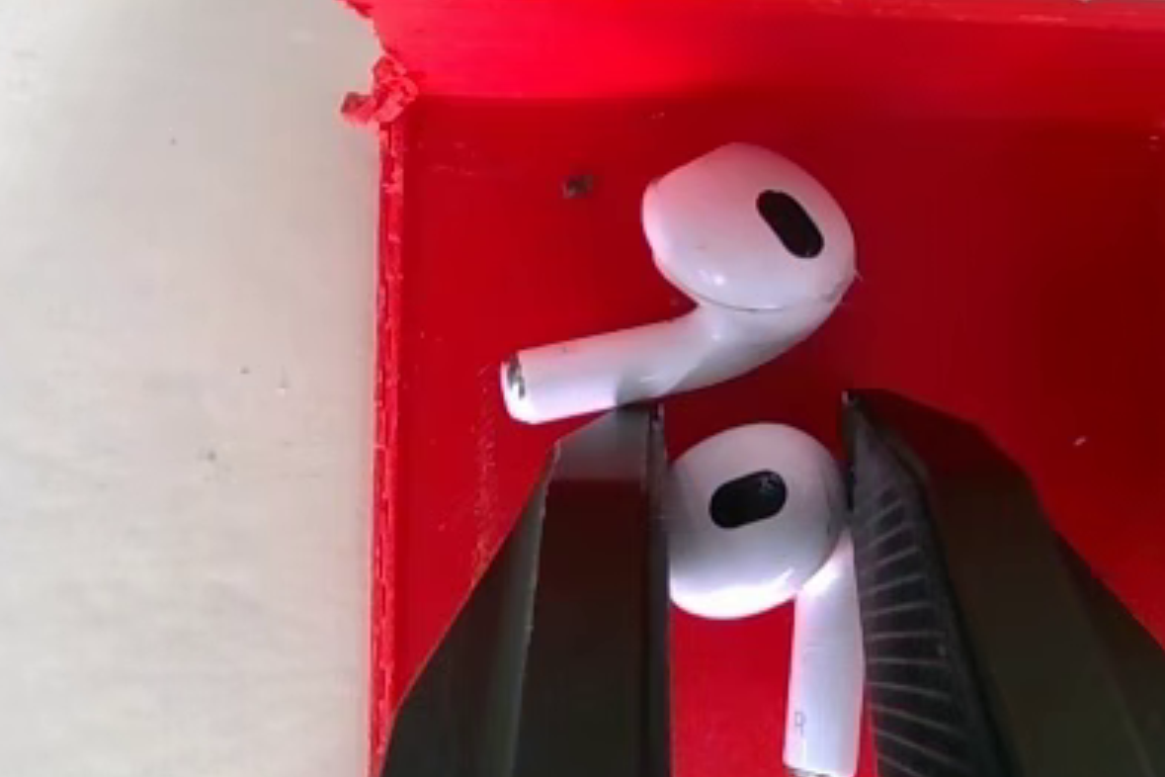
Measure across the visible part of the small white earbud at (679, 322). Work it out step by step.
True span ~ 2.5 cm
Edges: (611, 407), (802, 173)
Span in the image = sqrt((802 - 611)**2 + (407 - 173)**2) = 302 px
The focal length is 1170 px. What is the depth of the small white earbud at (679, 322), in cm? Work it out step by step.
Distance = focal length * true span / span in the image = 1170 * 2.5 / 302 = 9.7 cm
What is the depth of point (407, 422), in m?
0.110
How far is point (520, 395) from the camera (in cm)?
9.5
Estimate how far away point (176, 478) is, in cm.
11.1
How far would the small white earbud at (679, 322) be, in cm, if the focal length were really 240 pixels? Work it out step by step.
Distance = focal length * true span / span in the image = 240 * 2.5 / 302 = 2.0 cm
